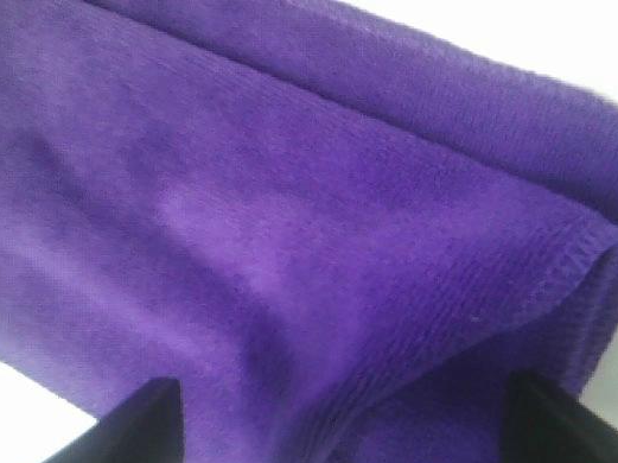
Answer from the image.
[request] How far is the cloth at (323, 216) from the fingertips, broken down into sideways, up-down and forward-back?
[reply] left: 0.3 centimeters; up: 3.4 centimeters; forward: 2.9 centimeters
